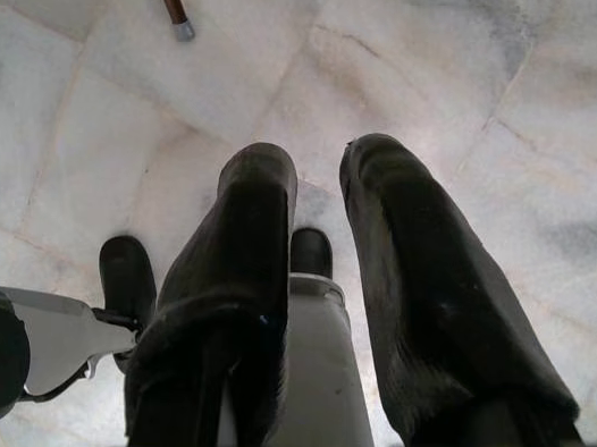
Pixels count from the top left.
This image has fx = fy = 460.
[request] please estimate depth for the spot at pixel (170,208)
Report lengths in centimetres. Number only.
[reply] 66
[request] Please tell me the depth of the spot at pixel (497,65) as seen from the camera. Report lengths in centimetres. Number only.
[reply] 63
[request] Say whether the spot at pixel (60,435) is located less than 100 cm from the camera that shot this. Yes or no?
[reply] yes
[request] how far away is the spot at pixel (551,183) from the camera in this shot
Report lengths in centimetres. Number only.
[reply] 65
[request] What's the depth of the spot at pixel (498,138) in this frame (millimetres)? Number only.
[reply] 640
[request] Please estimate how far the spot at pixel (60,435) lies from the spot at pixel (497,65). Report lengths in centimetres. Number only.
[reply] 85
